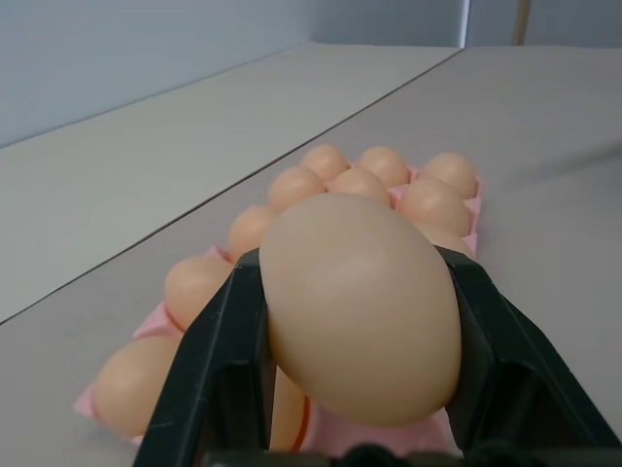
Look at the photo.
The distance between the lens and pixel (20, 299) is 23 cm.
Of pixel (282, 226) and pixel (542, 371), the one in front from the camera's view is pixel (542, 371).
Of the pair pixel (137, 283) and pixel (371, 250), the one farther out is pixel (137, 283).
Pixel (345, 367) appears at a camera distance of 7 cm.
